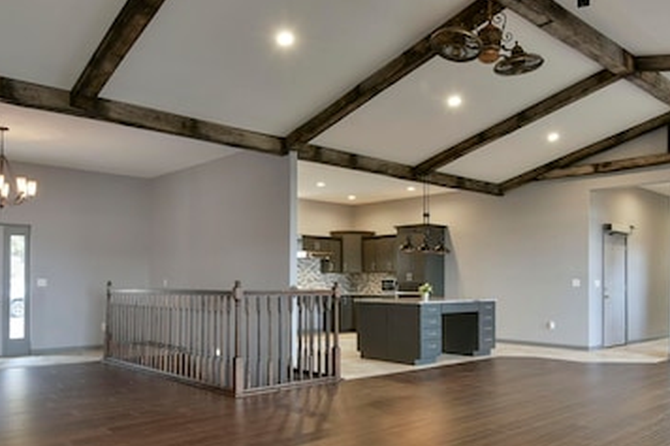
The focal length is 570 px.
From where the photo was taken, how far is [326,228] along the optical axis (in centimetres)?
1357

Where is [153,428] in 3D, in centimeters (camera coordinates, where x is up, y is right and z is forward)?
(-166, -145, 453)

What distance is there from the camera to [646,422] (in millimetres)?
4535

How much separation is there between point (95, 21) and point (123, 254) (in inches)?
232

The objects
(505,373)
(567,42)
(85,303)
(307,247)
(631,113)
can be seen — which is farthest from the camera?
(307,247)

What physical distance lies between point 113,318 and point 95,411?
12.4 feet

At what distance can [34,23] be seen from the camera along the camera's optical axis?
5241 mm

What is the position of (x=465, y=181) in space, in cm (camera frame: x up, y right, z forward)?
(73, 242, 1036)

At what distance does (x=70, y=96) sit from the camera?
6.30 m

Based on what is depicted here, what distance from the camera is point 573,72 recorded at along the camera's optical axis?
7053mm

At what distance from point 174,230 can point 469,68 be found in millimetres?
5877

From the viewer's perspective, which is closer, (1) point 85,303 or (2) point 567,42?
(2) point 567,42

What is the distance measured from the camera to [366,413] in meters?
4.98

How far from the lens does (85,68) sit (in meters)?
5.98

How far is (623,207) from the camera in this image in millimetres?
10381

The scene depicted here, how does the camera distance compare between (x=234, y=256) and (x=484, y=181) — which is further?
(x=484, y=181)

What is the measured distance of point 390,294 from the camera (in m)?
11.5

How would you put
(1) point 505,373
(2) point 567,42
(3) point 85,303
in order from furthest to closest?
(3) point 85,303, (1) point 505,373, (2) point 567,42

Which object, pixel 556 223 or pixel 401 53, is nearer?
pixel 401 53

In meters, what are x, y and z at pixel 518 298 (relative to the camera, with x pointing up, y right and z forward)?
(-1.44, 3.50, 10.46)

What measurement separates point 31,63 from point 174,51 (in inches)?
52.7

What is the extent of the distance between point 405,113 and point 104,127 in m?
3.81

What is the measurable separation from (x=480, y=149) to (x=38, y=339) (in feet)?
25.6
